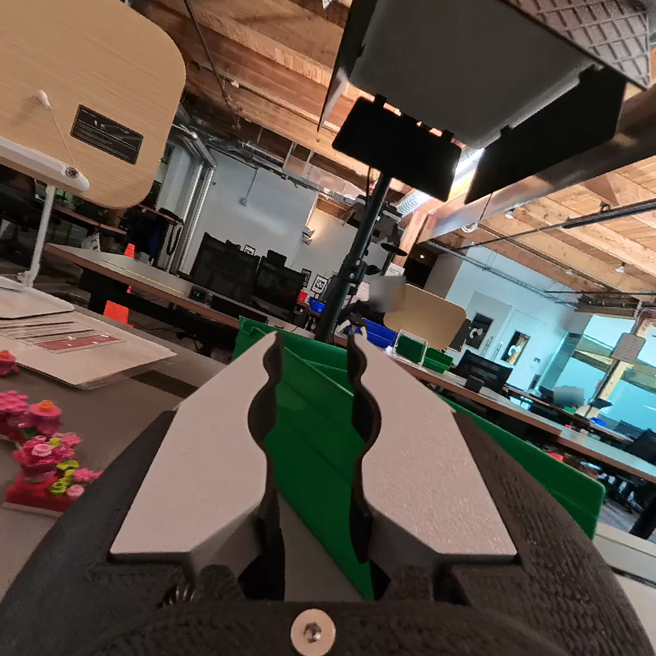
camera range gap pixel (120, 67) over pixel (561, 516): 17 inches
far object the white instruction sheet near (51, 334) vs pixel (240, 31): pixel (240, 31)
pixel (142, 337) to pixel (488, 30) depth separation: 6 inches
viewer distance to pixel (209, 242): 109 inches
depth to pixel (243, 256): 113 inches
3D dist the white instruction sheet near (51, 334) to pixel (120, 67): 13 inches
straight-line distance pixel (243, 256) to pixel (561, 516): 116 inches
